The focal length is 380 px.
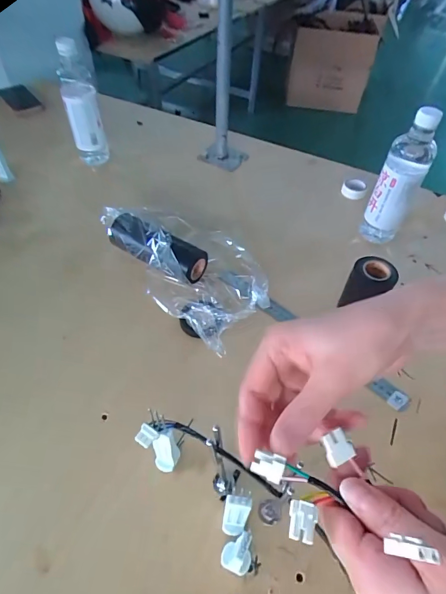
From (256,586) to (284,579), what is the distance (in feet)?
0.095

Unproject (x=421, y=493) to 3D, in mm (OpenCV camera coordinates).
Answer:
(230, 228, 436)

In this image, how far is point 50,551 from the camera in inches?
14.91

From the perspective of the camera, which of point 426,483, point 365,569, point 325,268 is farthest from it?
point 325,268

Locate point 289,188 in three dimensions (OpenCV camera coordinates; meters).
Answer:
(0.153, -0.253, 0.873)

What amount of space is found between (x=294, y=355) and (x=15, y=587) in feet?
1.179

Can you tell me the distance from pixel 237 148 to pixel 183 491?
711 mm

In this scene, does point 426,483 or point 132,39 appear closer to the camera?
point 426,483

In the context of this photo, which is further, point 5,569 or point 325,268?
point 325,268

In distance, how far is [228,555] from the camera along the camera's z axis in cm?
37.5

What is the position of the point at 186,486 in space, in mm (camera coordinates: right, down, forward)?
(-41, 212, 420)

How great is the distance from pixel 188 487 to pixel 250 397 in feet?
0.755

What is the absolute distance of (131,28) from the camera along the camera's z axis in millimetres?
1607

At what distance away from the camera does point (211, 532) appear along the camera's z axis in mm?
393

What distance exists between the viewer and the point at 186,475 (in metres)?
0.425

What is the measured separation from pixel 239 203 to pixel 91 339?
50.0 cm

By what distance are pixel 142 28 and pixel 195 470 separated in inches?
72.81

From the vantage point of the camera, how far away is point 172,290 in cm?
57.6

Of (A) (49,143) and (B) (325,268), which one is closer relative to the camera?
(B) (325,268)

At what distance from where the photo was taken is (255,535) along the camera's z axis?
1.281 ft

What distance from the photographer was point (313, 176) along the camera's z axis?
869mm

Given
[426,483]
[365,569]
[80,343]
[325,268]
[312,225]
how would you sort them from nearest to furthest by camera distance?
[365,569] < [426,483] < [80,343] < [325,268] < [312,225]

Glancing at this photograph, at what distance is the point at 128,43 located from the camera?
64.85 inches
